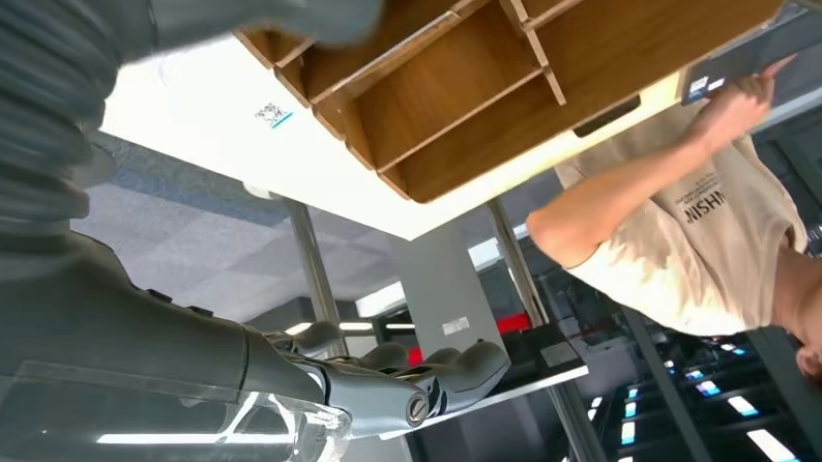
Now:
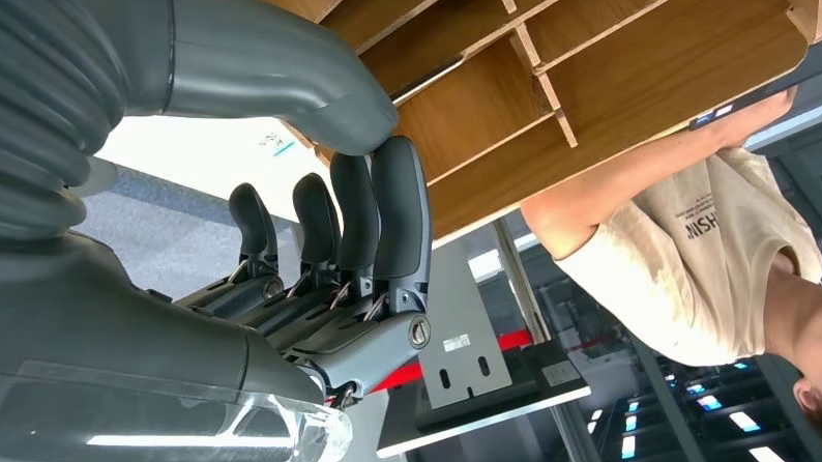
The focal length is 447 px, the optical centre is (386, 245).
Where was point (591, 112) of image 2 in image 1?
[579, 71]
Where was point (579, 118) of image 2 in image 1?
[567, 77]
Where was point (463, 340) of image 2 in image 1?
[462, 323]
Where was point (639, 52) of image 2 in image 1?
[625, 10]
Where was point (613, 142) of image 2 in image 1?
[600, 98]
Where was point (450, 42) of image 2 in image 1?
out of view
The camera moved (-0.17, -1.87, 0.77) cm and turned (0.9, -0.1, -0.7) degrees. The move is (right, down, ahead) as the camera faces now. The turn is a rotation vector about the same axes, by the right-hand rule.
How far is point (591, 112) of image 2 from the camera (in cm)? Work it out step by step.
Match in image 1: (579, 71)
Lens distortion: small
With the camera's turn undone = (579, 71) rotated by (-0.9, 0.1, 0.7) degrees = (581, 81)
Disparity in y = 81 − 112 = -31 px
Pixels from centre = 81 − 245 = -164 px
Depth = (focal length × move down − pixels from centre × move ahead) / disparity = (447 × (-1.87) − (-164) × 0.77) / (-31) = (-835.89 − (-126.28)) / (-31) = -709.61 / (-31) = 22.9 cm
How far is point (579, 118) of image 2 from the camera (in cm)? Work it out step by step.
Match in image 1: (567, 77)
Lens distortion: small
With the camera's turn undone = (567, 77) rotated by (-0.9, 0.1, 0.7) degrees = (569, 87)
Disparity in y = 87 − 118 = -31 px
Pixels from centre = 87 − 245 = -158 px
Depth = (focal length × move down − pixels from centre × move ahead) / disparity = (447 × (-1.87) − (-158) × 0.77) / (-31) = (-835.89 − (-121.66)) / (-31) = -714.23 / (-31) = 23.0 cm
